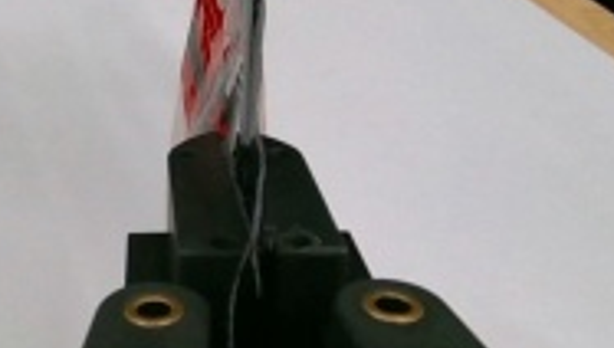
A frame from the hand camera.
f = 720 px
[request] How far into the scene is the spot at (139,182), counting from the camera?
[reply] 0.363m
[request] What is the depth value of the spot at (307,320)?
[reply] 0.082m
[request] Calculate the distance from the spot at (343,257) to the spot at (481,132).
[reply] 0.364m
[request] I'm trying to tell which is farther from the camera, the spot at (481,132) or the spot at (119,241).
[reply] the spot at (481,132)
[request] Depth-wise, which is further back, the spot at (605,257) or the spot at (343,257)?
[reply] the spot at (605,257)
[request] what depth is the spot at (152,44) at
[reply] 0.451m
